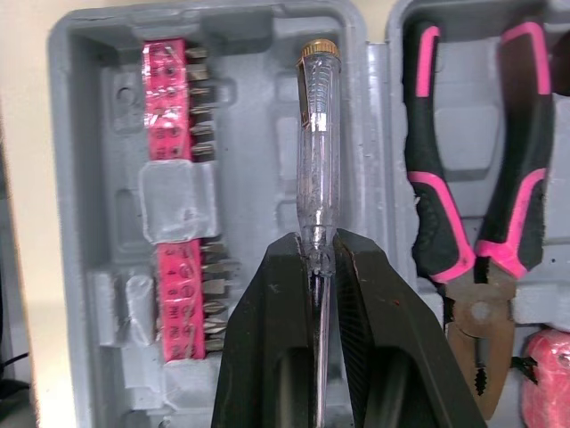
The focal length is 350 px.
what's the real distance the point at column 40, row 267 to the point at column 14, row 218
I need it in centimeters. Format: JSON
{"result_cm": 2.4}
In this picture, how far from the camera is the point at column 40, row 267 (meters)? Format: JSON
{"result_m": 0.153}
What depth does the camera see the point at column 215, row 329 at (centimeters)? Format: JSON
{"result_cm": 14.0}
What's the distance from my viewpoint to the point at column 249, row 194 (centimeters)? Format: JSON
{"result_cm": 14.1}
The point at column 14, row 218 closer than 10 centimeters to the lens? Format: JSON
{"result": false}
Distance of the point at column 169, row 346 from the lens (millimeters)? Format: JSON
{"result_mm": 137}
